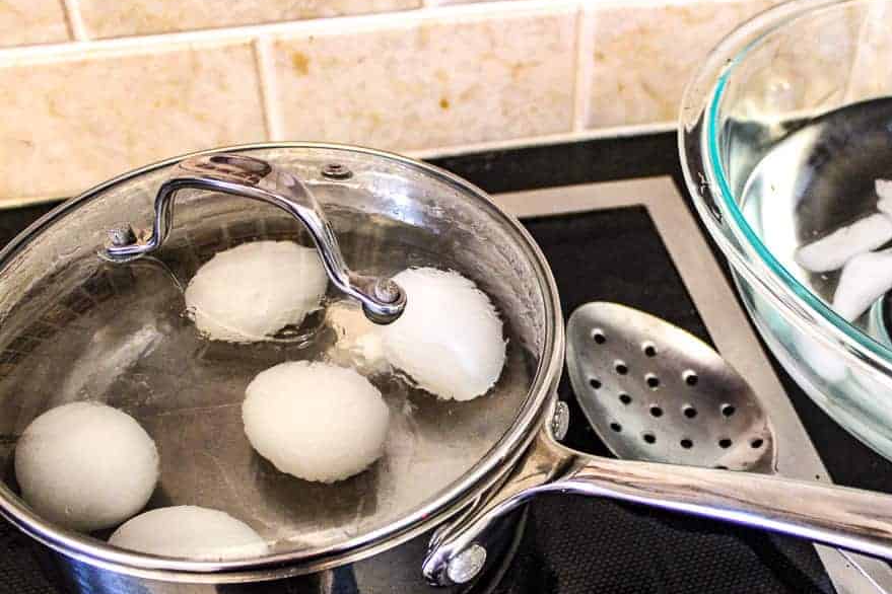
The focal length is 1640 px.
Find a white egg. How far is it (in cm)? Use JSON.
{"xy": [189, 534], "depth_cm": 48.4}
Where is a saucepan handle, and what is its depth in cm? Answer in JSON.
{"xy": [860, 533], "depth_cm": 48.9}
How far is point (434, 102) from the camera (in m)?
0.722
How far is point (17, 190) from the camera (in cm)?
67.9
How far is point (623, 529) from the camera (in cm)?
59.1
